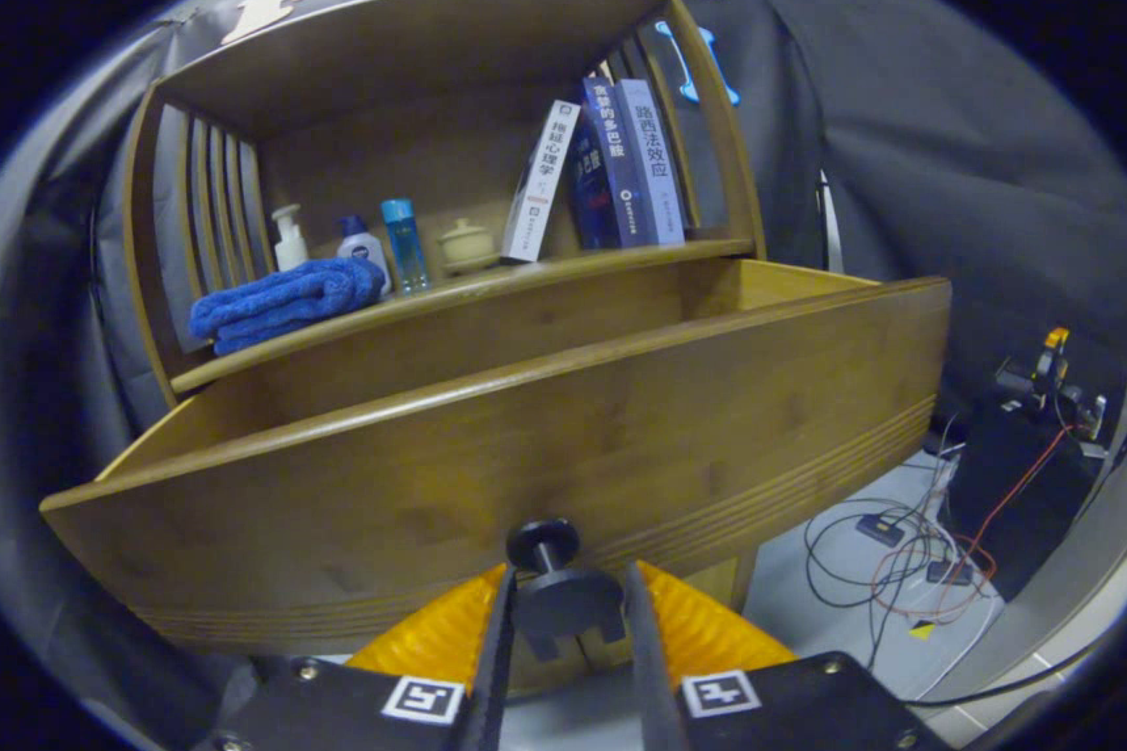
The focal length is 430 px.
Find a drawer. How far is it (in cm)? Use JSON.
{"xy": [664, 401], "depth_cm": 13.4}
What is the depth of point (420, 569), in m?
0.14
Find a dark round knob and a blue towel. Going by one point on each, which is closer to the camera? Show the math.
Dark round knob: at (542, 545), depth ≈ 13.8 cm
Blue towel: at (244, 315), depth ≈ 28.4 cm
Comparison: 13.8 < 28.4
Closer to the camera: dark round knob
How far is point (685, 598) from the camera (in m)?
0.11
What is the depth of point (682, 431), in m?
0.14
